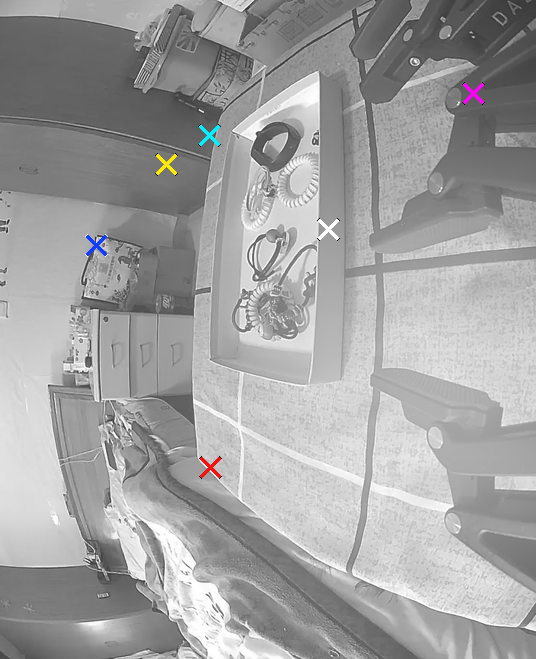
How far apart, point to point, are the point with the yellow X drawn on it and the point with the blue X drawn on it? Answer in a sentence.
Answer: That's roughly 63.8 centimetres.
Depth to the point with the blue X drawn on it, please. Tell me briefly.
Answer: Estimated at 136.1 centimetres.
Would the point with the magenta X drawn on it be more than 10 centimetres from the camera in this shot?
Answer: No
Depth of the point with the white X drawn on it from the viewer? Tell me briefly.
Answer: Maybe 20.0 centimetres.
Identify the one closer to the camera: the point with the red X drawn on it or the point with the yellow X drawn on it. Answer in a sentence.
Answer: Pretty sure it's the point with the red X drawn on it.
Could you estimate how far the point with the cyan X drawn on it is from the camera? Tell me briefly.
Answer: Approximately 98.6 centimetres.
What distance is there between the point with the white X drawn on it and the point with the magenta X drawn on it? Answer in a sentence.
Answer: That's roughly 15.5 centimetres.
